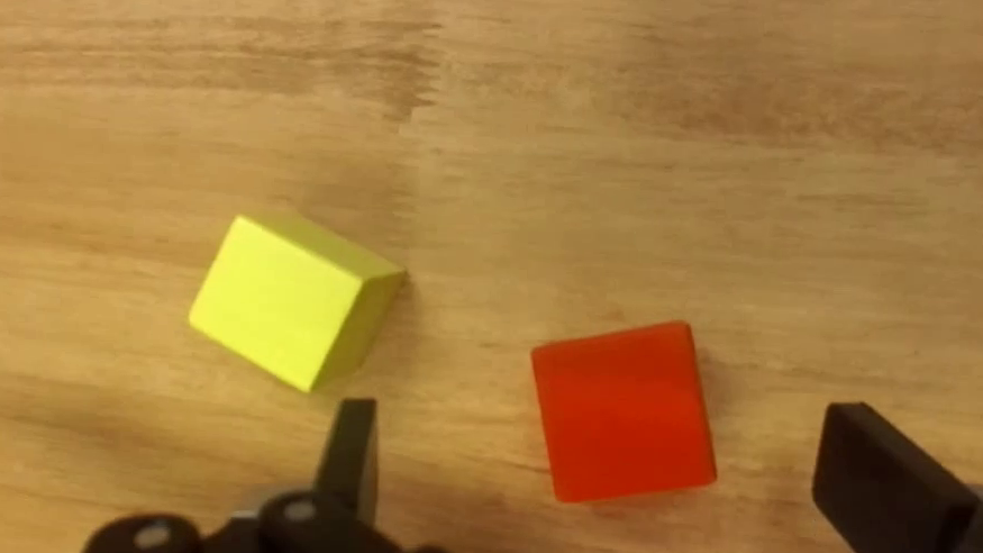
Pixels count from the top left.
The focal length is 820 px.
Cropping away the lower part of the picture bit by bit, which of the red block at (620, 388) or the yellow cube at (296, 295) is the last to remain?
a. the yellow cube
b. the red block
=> a
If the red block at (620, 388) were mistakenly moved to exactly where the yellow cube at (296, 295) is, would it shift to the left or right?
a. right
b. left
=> b
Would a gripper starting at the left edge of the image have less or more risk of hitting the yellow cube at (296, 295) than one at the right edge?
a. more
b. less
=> a
